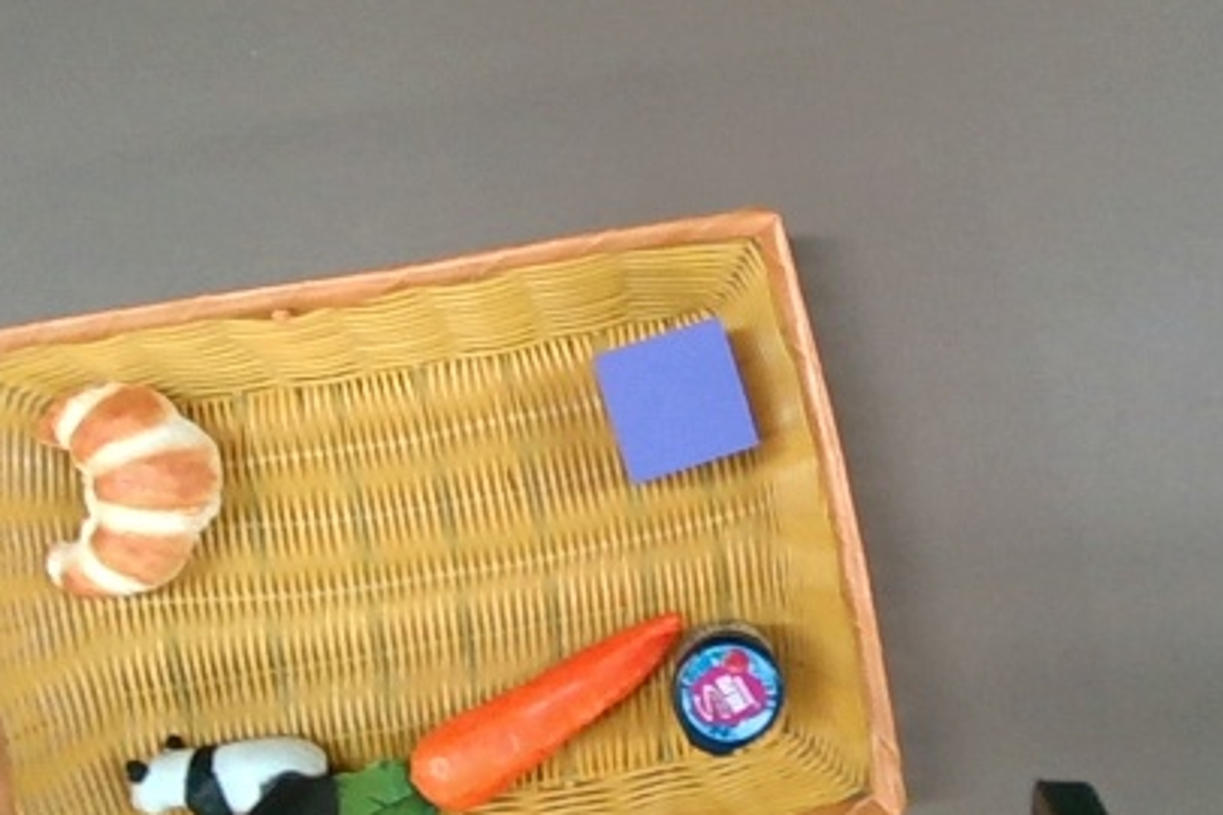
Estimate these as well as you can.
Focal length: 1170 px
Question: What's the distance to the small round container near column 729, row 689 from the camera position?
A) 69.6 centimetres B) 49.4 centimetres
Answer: B)

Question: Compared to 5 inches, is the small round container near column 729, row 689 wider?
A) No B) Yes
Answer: A)

